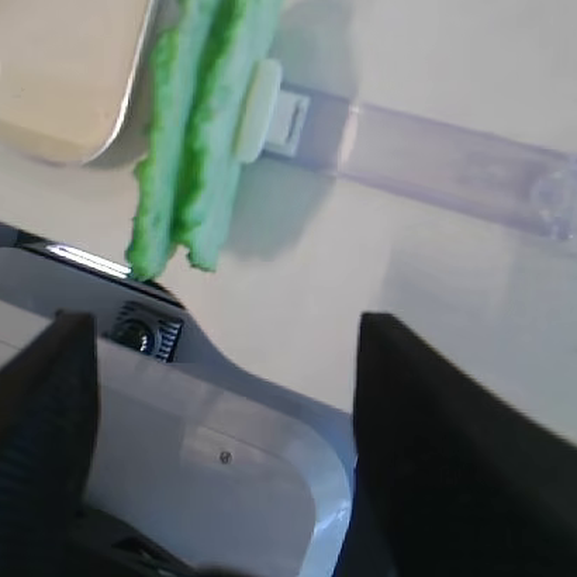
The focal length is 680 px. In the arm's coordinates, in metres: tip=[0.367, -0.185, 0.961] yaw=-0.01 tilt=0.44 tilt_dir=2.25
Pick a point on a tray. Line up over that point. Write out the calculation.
Tray: at (24, 69)
Spot straight below the gripper: (347, 277)
Gap right in the image ≈ -0.154 m
Gap up in the image ≈ 0.094 m
Image right, in the arm's axes = (cos(yaw), sin(yaw)) = (cos(-0.01), sin(-0.01)) = (1.000, -0.010)
Image up, in the arm's axes = (-sin(yaw), cos(yaw)) = (0.010, 1.000)
Move = gap right * image right + gap up * image up = -0.154 * (1.000, -0.010) + 0.094 * (0.010, 1.000) = (-0.153, 0.096) m
Goal = tip + move = (0.367, -0.185) + (-0.153, 0.096) = (0.214, -0.089) m
Distance to move = sqrt((-0.153)^2 + 0.096^2) = 0.181 m
Lined up already (within 0.02 m)? 0.181 >= 0.02, so no
